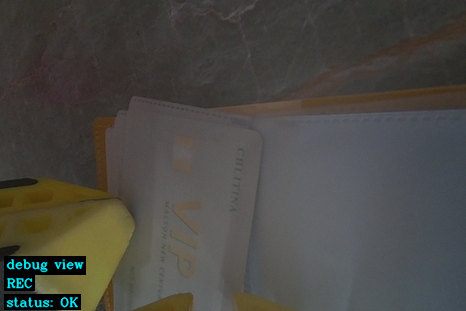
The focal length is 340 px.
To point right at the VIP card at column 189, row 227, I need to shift 0.3 inches to the left and 0.5 inches up.
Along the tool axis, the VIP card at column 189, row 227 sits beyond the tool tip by 0.8 inches.
